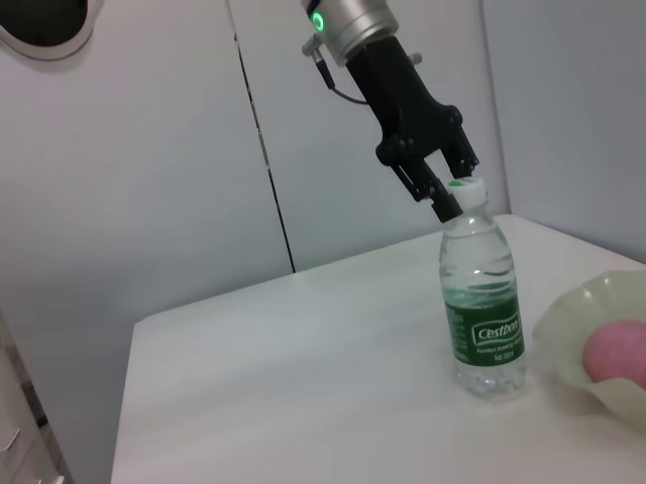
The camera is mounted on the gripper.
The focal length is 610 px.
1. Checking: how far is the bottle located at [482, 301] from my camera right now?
roughly 48.1 centimeters
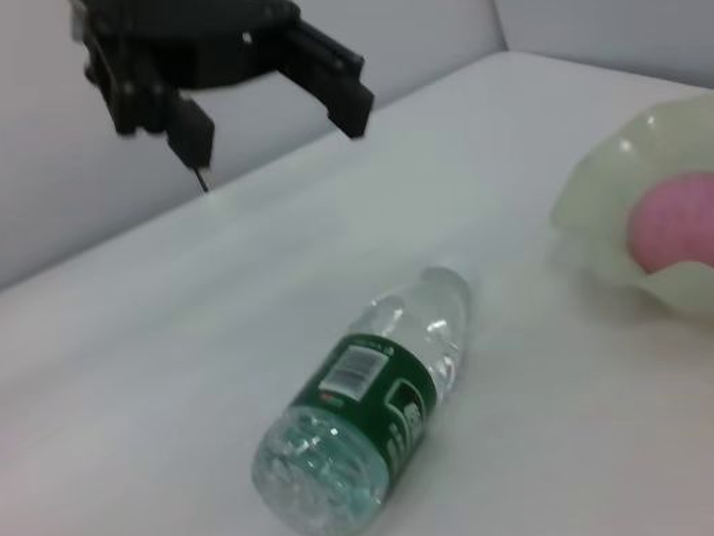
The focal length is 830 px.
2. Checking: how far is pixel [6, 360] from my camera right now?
roughly 66.3 centimeters
